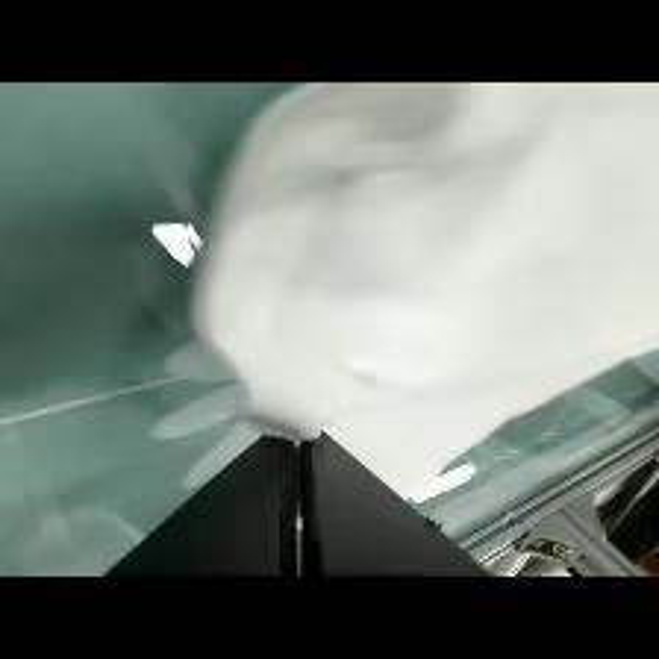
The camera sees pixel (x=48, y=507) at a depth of 17.7 cm.
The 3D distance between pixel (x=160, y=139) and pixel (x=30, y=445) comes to 7.6 cm.
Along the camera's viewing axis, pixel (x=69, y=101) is 11.4 cm out.
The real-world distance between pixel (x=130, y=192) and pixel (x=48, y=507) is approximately 8.9 cm.
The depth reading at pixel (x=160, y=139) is 12.9 cm.
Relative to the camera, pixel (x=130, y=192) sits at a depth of 13.2 cm.
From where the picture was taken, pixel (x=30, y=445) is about 15.9 cm away.
